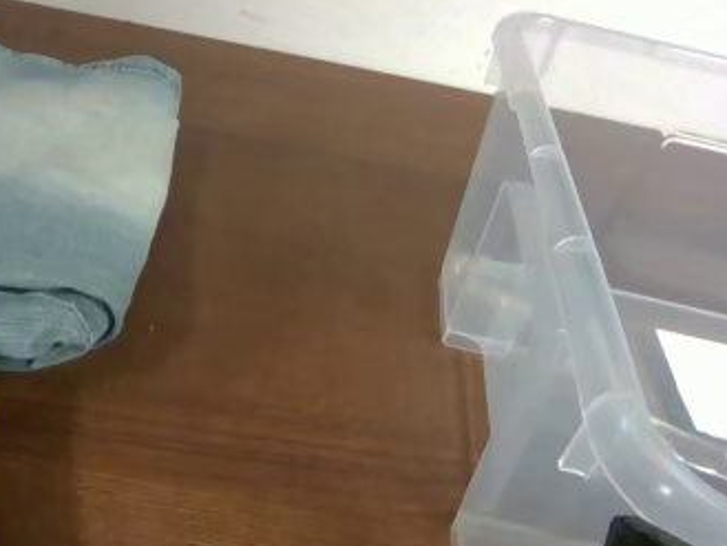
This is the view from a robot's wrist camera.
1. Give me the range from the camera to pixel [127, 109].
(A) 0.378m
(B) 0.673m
(A) 0.378m
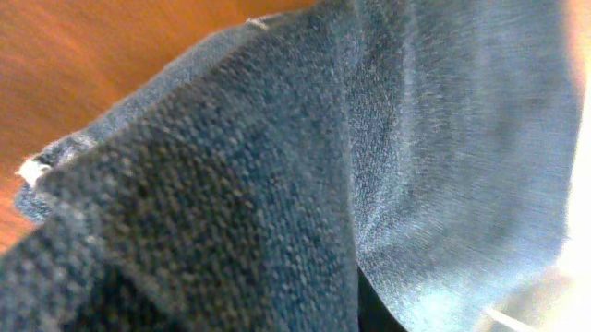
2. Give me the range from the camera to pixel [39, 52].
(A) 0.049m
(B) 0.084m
(B) 0.084m
